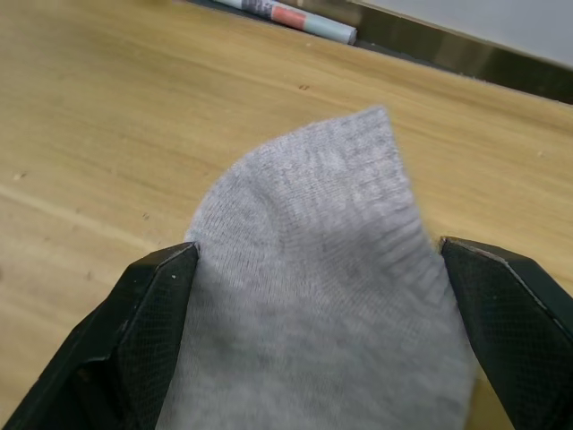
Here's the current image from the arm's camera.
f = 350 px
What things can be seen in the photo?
A piece of knitted fabric that looks like a sock, two dark gripper fingers, a wooden surface and a pen-like stick near the top edge.
Ranking the point at [141, 292] and the light grey sock seen at [312, 296] by distance from the camera, which comes out farther?
The light grey sock seen at [312, 296]
What's the depth of the point at [104, 229] in this frame? Answer in cm. No need to be exact. Write numbers in words.
Twelve centimetres
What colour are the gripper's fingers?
Black or very dark grey
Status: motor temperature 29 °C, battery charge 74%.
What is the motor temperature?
29 °C
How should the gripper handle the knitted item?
Pinch it gently but firmly by a fold of the fabric and lift it slowly so it doesn't slip or snag.
What's the camera depth reading for the point at [111, 214]? Answer in cm. No need to be exact. Write numbers in words.
Twelve centimetres
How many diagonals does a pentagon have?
A pentagon has five diagonals.
ok so the point at [426, 352] and the point at [464, 167], which one is further away from the camera in this shot
The point at [464, 167]
